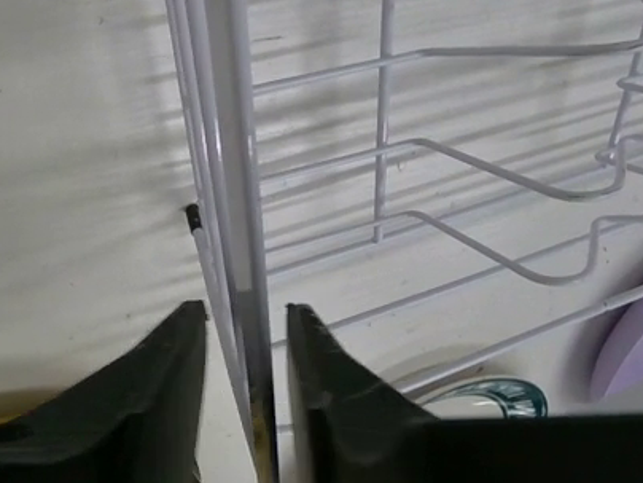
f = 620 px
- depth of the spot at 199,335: 5.3 inches
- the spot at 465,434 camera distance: 1.3 inches
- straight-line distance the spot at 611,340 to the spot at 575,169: 5.8 inches
